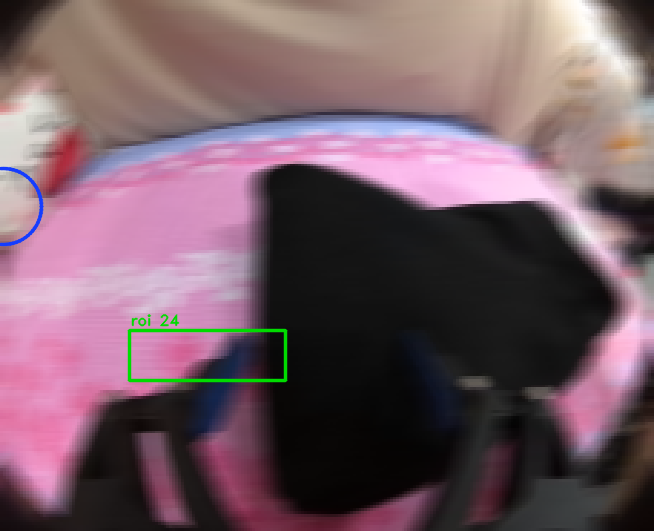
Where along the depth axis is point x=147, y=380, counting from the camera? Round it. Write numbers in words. fourteen centimetres
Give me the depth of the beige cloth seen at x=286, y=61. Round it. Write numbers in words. thirty-three centimetres
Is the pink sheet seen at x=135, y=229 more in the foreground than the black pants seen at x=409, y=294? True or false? false
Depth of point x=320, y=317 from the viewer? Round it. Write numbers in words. fourteen centimetres
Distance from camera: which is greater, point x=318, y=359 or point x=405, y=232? point x=405, y=232
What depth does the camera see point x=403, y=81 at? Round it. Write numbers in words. thirty-nine centimetres
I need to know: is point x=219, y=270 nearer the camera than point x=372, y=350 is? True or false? false
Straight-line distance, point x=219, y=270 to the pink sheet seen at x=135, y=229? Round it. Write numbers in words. fifteen centimetres
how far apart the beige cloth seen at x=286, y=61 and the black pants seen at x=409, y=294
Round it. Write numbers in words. forty-three centimetres
